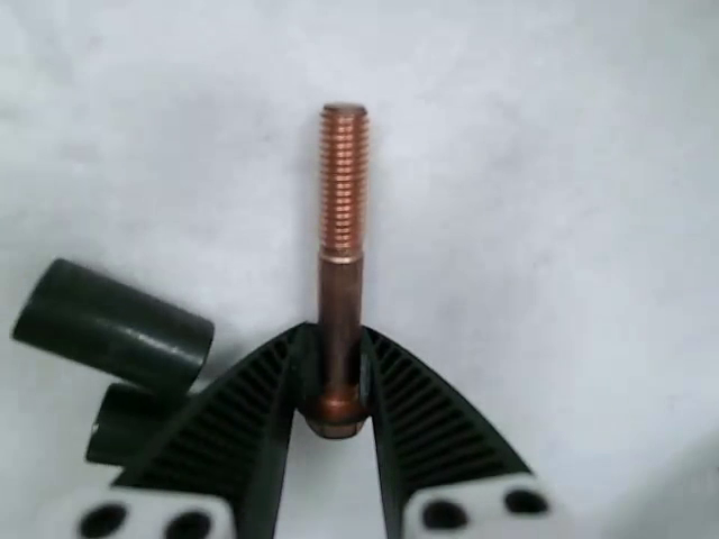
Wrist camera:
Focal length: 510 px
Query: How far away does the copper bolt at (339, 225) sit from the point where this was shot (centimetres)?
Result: 10.6 cm, roughly.
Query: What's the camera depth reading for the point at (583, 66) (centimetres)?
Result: Somewhere near 10.7 cm.
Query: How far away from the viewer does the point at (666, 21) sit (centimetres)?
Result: That's 10.5 cm.
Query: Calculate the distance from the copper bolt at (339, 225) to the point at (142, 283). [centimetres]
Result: That's roughly 4.6 cm.
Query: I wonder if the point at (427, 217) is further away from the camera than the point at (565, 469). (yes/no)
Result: no
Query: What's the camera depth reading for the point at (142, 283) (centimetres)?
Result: It's about 11.3 cm away.
